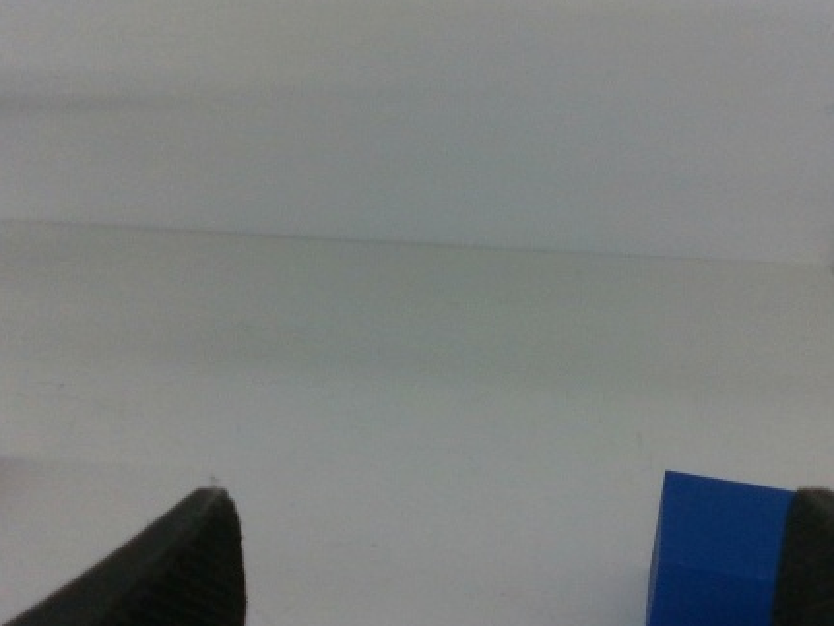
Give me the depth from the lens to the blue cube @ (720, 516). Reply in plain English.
The image puts the blue cube @ (720, 516) at a depth of 11.7 inches.
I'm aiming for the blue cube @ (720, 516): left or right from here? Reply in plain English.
In this image, the blue cube @ (720, 516) sits on the gripper's right.
